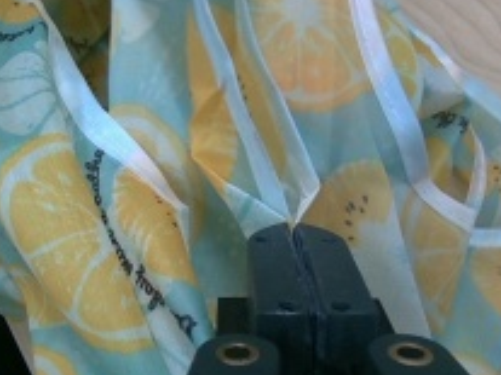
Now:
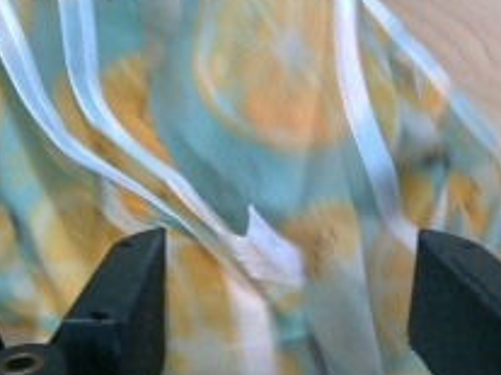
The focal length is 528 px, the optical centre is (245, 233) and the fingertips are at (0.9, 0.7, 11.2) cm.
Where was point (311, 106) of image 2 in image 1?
[330, 65]
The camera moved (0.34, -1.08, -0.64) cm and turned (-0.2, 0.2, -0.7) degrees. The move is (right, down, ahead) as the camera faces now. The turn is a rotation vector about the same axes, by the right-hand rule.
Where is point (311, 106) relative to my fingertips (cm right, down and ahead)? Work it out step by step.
Same point in image 1: (330, 65)
Lens distortion: small
Corrected for the turn = (330, 65) rotated by (0.2, -0.2, 0.7) degrees = (330, 64)
Disparity in y = 64 - 106 = -42 px
Pixels from centre = 64 - 233 = -169 px
Depth = (focal length × move down - pixels from centre × move ahead) / disparity = (528 × (-1.08) - (-169) × (-0.64)) / (-42) = (-570.24 - 108.16) / (-42) = -678.4 / (-42) = 16.2 cm
Right of the camera = (x - centre x) × depth / focal length = (311 - 245) × 16.2 / 528 = 2.0 cm
Down from the camera = (y - centre y) × depth / focal length = (106 - 233) × 16.2 / 528 = -3.9 cm
From the fingertips = (right, down, depth) - fingertips = (2.0, -3.9, 16.2) - (0.9, 0.7, 11.2) = (1.1, -4.6, 5.0) cm
Between the fingers? no
